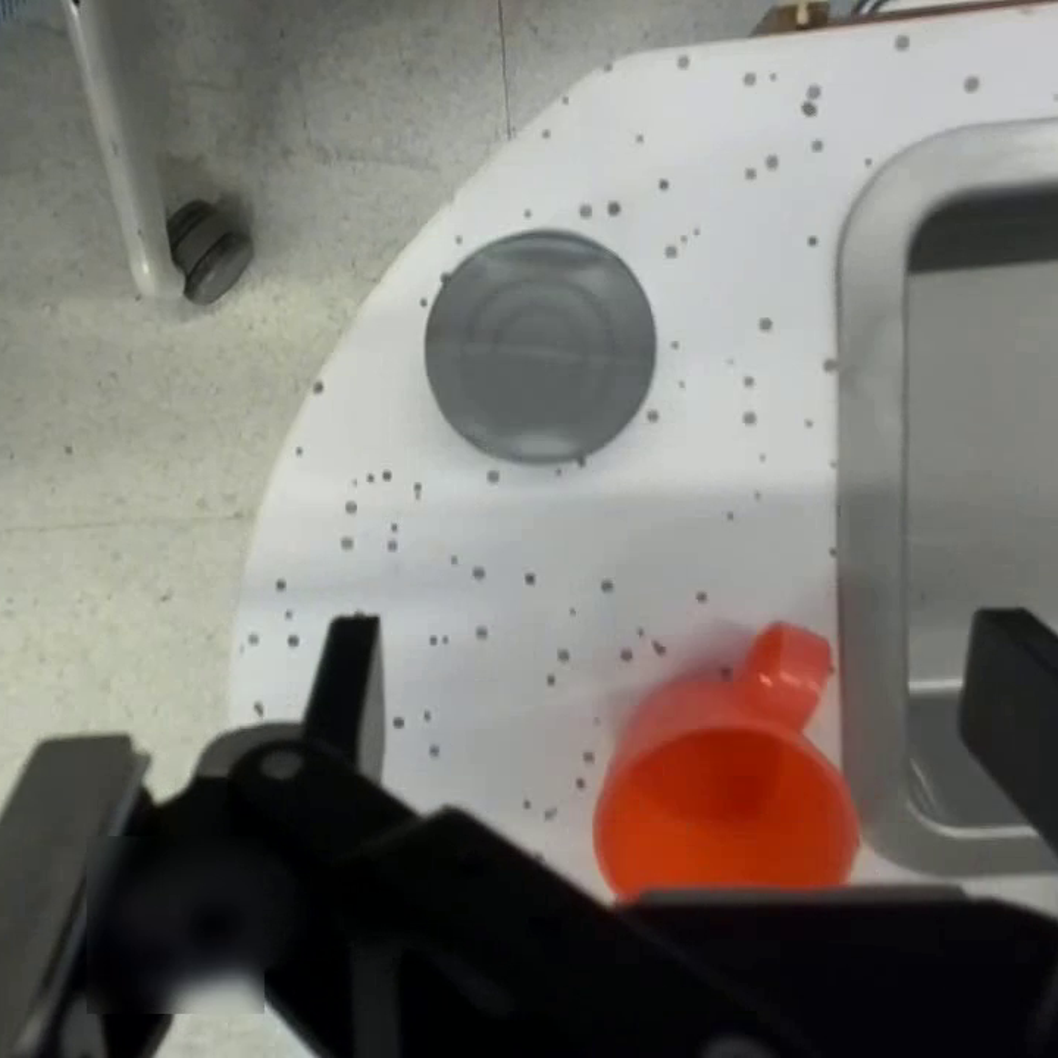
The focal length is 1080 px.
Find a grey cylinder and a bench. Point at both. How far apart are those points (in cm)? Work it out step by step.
Grey cylinder: pixel (541, 346), depth ~ 25.3 cm
Bench: pixel (616, 516), depth ~ 26.6 cm
Gap across the image ~ 4.4 cm
Depth gap = 26.6 - 25.3 = 1.3 cm
Distance = sqrt(gap across the image**2 + depth gap**2) = sqrt(4.4**2 + 1.3**2) = 4.6 cm
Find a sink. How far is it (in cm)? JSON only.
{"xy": [873, 516], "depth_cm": 25.4}
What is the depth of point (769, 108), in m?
0.238
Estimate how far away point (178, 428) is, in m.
0.852
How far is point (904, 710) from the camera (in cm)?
26.6
